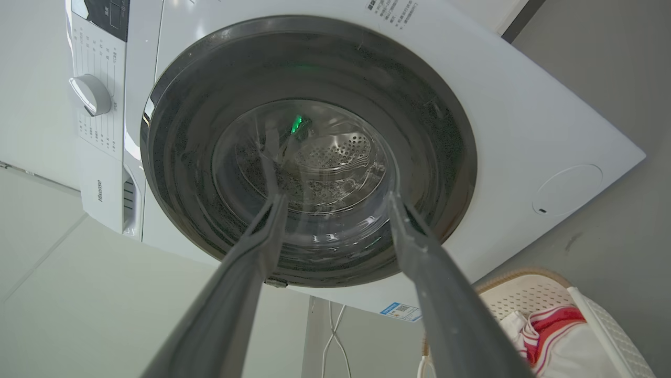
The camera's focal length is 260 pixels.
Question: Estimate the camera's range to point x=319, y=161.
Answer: around 46.1cm

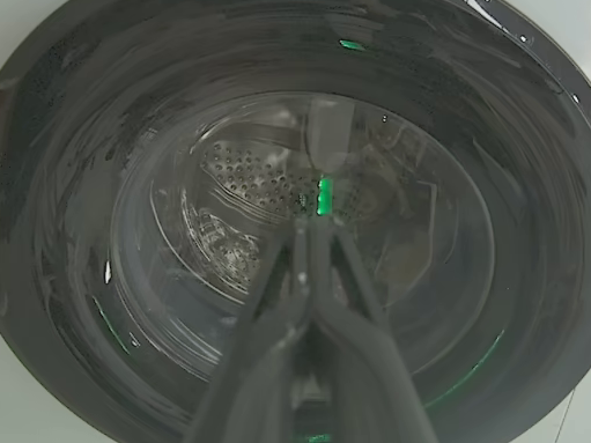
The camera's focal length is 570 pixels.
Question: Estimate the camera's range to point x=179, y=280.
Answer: around 53.7cm

